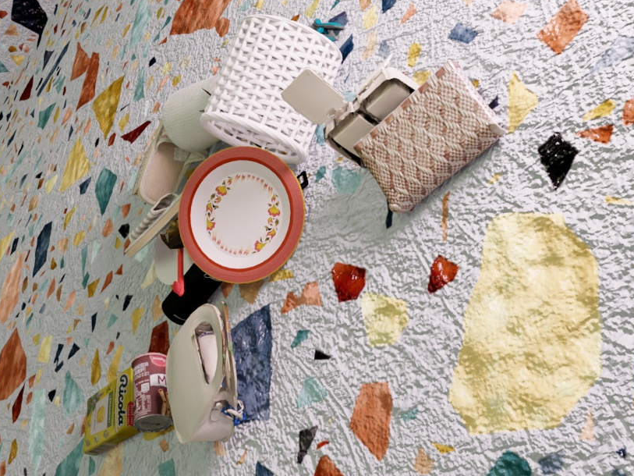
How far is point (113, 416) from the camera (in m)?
1.36
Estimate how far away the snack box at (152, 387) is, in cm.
127.1
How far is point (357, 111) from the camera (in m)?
0.98
